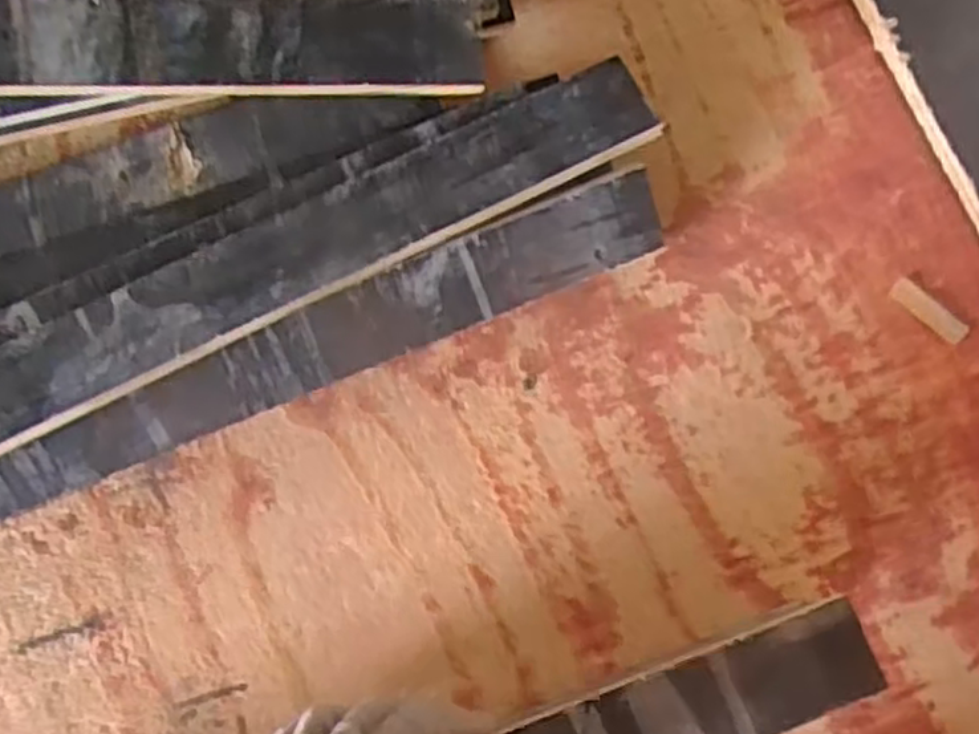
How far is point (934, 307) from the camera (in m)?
0.535
